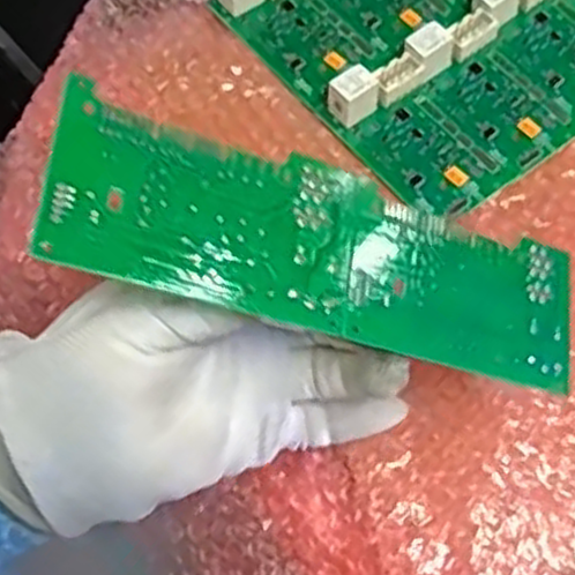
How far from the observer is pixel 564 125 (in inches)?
18.45

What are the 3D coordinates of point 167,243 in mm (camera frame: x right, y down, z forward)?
(-36, -13, 263)

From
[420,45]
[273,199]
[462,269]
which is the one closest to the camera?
[273,199]

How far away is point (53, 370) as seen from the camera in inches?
11.43

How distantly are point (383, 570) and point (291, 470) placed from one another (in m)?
0.06

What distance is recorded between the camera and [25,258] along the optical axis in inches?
17.23

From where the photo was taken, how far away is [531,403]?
38.0cm

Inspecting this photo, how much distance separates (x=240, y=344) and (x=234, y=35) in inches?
9.75

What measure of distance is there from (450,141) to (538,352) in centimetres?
18.1

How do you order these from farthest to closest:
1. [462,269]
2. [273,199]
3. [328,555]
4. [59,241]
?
[328,555] > [462,269] > [273,199] > [59,241]

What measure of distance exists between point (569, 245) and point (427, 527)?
0.17 metres

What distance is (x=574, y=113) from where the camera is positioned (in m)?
0.47

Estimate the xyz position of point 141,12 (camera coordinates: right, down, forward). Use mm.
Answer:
(-81, -153, 500)

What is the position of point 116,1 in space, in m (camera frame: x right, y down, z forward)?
(-0.094, -0.157, 0.497)

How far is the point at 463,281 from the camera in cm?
31.1

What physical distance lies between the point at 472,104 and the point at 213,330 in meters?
0.26

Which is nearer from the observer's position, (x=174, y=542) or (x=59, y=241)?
(x=59, y=241)

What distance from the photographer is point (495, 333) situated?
1.018 ft

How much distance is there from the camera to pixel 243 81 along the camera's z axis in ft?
1.58

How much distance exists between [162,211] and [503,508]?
195 mm

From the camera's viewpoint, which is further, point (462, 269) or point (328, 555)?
point (328, 555)

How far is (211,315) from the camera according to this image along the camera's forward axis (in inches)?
11.21
